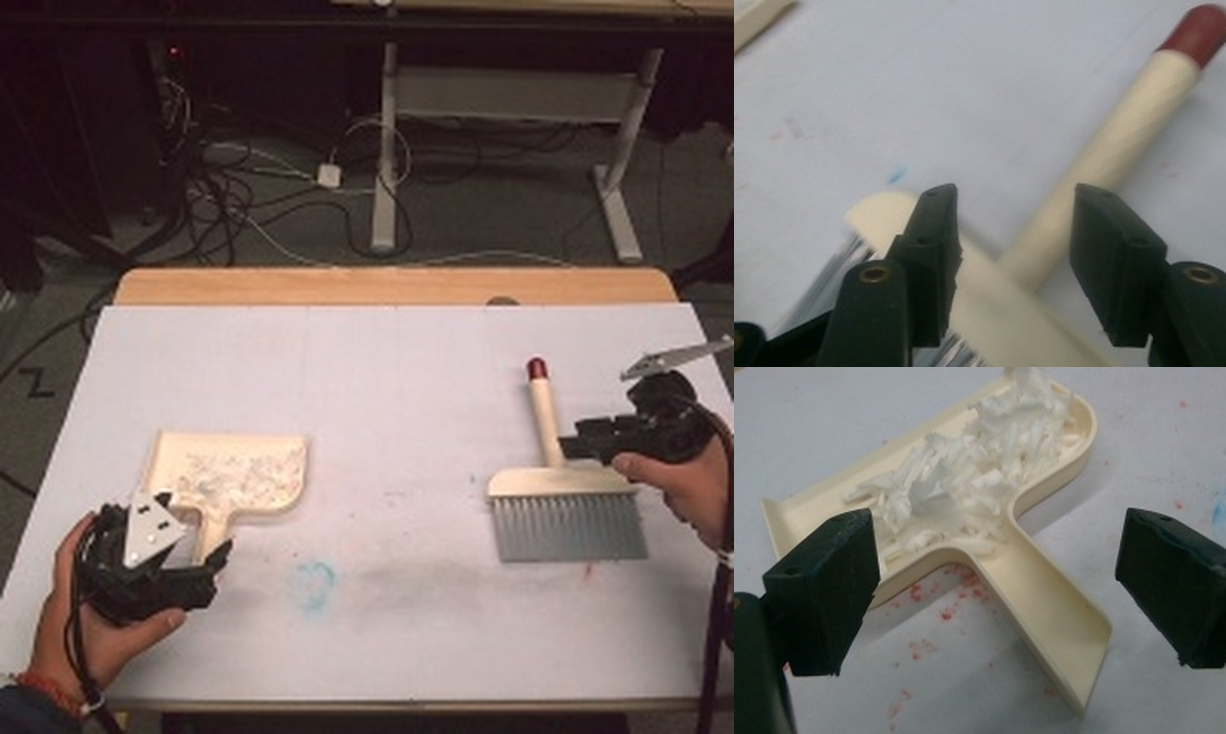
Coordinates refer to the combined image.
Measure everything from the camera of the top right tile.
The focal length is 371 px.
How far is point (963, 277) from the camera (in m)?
0.147
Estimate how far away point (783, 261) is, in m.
0.197
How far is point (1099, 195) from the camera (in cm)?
9.6
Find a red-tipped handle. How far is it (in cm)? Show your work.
Pixel: (1194, 30)
Endpoints: (1181, 22), (1217, 51)
Size in pixels = sqrt((1217 - 1181)**2 + (51 - 22)**2) = 46 px
Real size ~ 2.1 cm
Depth = focal length * real size / size in pixels = 371 * 2.1 / 46 = 16.9 cm
